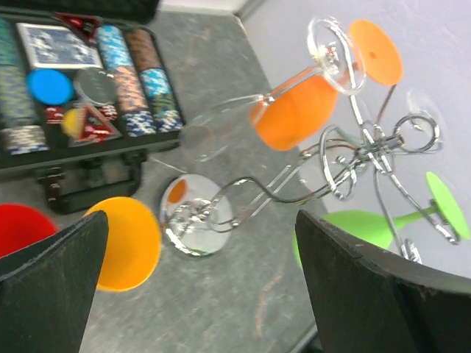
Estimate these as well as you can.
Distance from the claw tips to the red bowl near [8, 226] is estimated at 19.3 cm.
